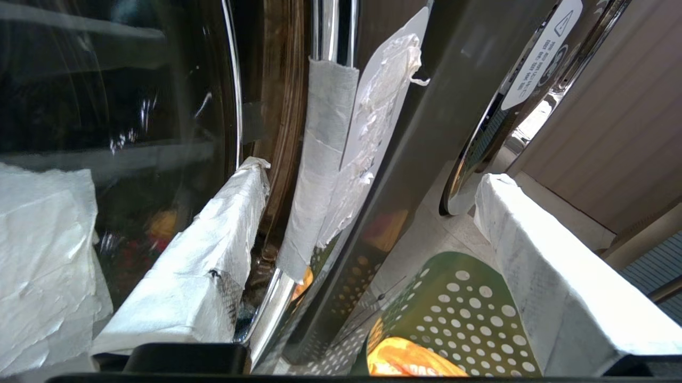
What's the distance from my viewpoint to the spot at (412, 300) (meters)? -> ~0.563m
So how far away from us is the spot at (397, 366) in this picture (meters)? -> ~0.561m
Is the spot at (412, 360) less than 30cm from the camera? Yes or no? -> no
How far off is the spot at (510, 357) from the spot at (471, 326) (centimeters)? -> ~6.4cm
